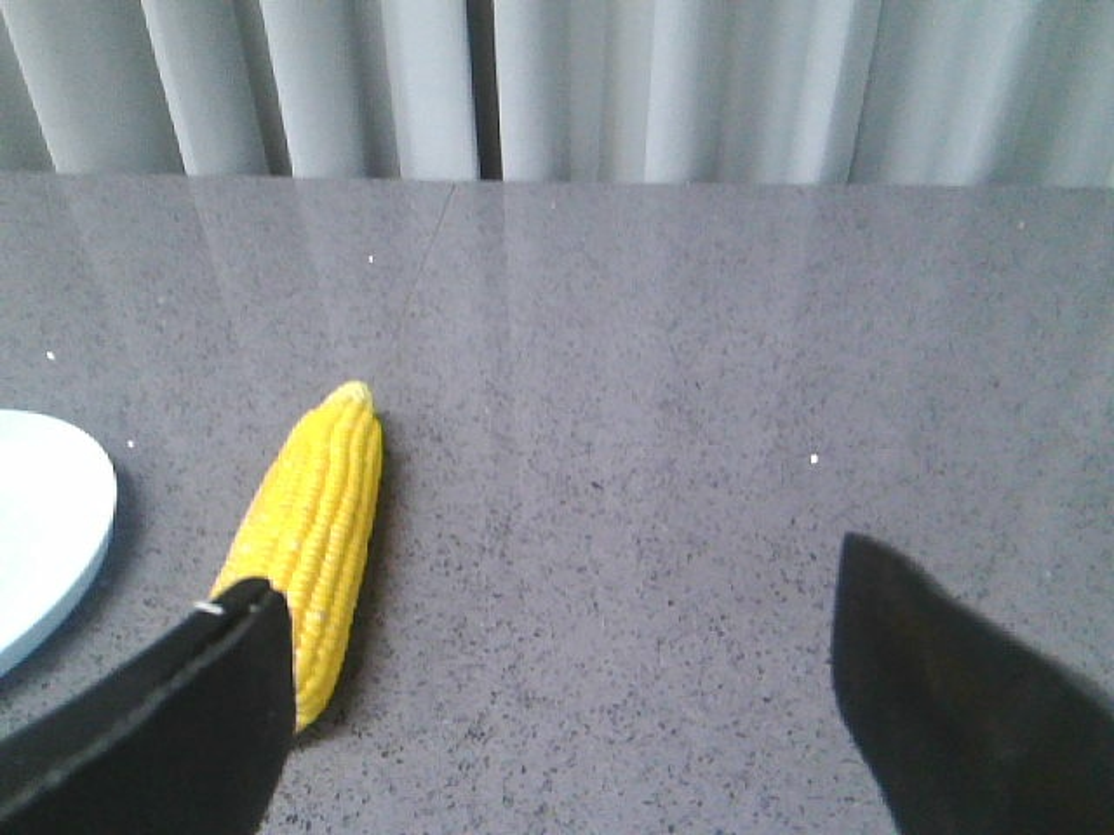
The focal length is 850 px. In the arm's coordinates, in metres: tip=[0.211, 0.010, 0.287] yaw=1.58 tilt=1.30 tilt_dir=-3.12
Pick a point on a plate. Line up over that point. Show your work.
Plate: pixel (49, 538)
Spot straight below the gripper: below the image
Offset right in the image ≈ -0.227 m
Offset up in the image ≈ 0.186 m
Image right, in the arm's axes = (cos(yaw), sin(yaw)) = (cos(1.58), sin(1.58)) = (-0.009, 1.000)
Image up, in the arm's axes = (-sin(yaw), cos(yaw)) = (-1.000, -0.009)
Move = offset right * image right + offset up * image up = -0.227 * (-0.009, 1.000) + 0.186 * (-1.000, -0.009) = (-0.184, -0.229) m
Goal = tip + move = (0.211, 0.010) + (-0.184, -0.229) = (0.027, -0.219) m
Length of the move = sqrt((-0.184)^2 + (-0.229)^2) = 0.294 m
Lined up before moving (within 0.02 m)? 0.294 >= 0.02, so no
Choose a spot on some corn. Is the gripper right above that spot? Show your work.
Corn: pixel (314, 534)
Spot straight below the gripper: below the image
Offset right in the image ≈ -0.100 m
Offset up in the image ≈ 0.151 m
Image right, in the arm's axes = (cos(yaw), sin(yaw)) = (cos(1.58), sin(1.58)) = (-0.009, 1.000)
Image up, in the arm's axes = (-sin(yaw), cos(yaw)) = (-1.000, -0.009)
Move = offset right * image right + offset up * image up = -0.100 * (-0.009, 1.000) + 0.151 * (-1.000, -0.009) = (-0.150, -0.101) m
Goal = tip + move = (0.211, 0.010) + (-0.150, -0.101) = (0.061, -0.091) m
Length of the move = sqrt((-0.150)^2 + (-0.101)^2) = 0.181 m
Lined up (within 0.02 m)? 0.181 >= 0.02, so no
